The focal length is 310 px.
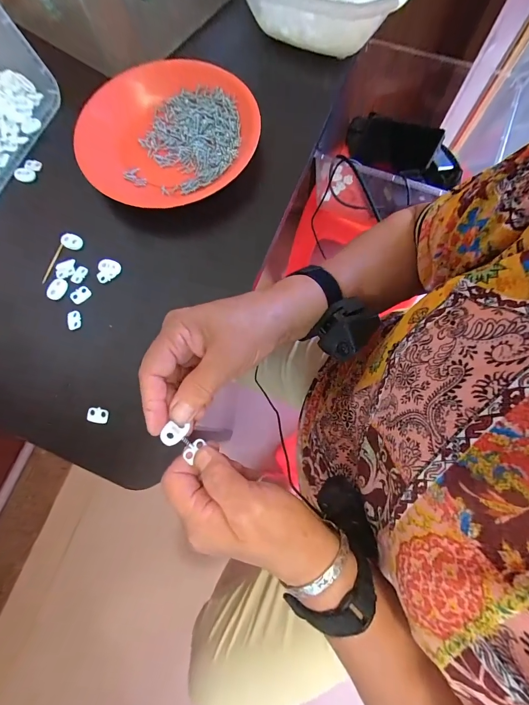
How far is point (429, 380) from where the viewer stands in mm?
198

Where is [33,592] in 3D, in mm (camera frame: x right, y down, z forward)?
(-770, 802, 1029)

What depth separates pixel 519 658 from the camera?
13.6cm

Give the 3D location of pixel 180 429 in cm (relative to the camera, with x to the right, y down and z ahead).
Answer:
(-6.0, 5.5, 22.1)

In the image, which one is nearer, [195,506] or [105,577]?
[195,506]

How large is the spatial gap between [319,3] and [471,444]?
417mm

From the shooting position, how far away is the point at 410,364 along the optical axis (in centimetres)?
21.1

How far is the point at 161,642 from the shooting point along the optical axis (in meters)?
1.035

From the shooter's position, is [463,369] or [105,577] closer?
[463,369]

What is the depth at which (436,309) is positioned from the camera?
214 millimetres

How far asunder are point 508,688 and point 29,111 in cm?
61.3

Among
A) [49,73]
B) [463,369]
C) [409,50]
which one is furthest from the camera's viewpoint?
[409,50]

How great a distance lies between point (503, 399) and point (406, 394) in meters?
0.056

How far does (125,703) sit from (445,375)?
139.3 centimetres

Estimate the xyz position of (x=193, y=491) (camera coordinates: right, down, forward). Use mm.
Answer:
(-47, 92, 205)

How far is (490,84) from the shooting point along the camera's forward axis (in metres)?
0.594

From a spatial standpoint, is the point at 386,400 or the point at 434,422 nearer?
the point at 434,422

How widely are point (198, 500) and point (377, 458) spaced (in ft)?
0.455

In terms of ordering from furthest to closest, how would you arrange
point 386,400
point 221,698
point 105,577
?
point 105,577, point 221,698, point 386,400

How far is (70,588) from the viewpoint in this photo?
1.066 m

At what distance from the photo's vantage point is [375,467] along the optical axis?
0.244 metres

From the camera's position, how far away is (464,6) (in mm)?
538

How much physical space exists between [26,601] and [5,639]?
0.300 feet
